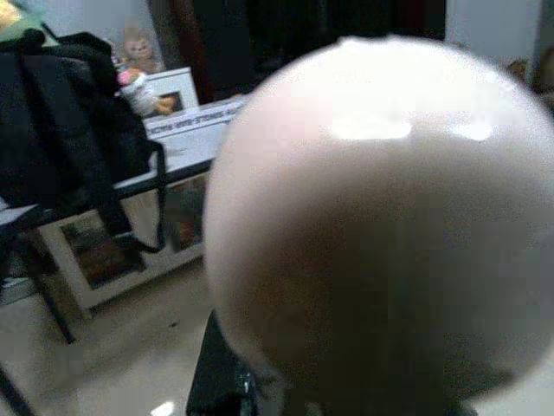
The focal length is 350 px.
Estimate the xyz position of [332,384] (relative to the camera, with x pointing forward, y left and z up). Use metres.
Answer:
(0.062, -0.010, -0.031)

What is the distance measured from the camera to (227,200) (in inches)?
2.66

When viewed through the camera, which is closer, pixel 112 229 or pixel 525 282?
pixel 525 282

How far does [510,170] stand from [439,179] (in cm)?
1.3

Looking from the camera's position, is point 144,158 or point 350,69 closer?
point 350,69

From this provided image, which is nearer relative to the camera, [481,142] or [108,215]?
[481,142]

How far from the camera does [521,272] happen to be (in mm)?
59

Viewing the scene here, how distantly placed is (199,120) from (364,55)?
3.266 ft

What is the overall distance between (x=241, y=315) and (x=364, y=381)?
0.03m

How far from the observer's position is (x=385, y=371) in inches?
2.42

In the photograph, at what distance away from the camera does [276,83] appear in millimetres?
72

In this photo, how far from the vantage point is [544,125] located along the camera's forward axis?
0.224 ft

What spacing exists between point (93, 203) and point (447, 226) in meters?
0.58

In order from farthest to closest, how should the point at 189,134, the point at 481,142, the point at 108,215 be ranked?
the point at 189,134, the point at 108,215, the point at 481,142

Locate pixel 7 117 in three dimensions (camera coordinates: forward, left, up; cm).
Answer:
(46.6, 36.7, 12.2)

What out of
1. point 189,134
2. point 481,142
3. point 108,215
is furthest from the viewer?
point 189,134

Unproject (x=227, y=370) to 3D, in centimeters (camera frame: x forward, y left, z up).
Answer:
(7.3, 1.1, -3.4)

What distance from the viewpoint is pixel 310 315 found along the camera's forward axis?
0.198 ft

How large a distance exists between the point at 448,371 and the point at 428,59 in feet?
0.18

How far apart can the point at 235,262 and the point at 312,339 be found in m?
0.02

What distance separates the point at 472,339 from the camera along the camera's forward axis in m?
0.06

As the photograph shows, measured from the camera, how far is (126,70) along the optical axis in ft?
2.16

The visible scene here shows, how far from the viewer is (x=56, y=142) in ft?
1.67
